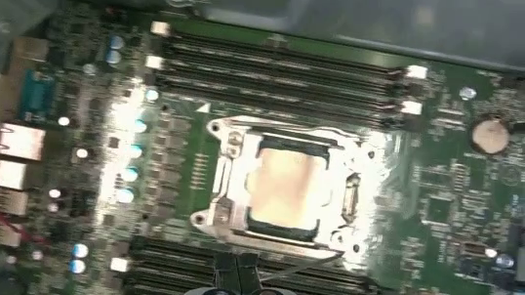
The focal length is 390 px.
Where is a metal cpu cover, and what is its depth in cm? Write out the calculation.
Pixel: (287, 180)
Endpoints: (215, 177), (356, 196)
Size in the image = √((356 - 215)² + (196 - 177)²) = 142 px
Physical size ≈ 8.3 cm
Distance from the camera = focal length × physical size / size in the image = 390 × 8.3 / 142 = 22.8 cm
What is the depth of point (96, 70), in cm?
23.6
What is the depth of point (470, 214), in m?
0.228
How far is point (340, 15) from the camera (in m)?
0.196
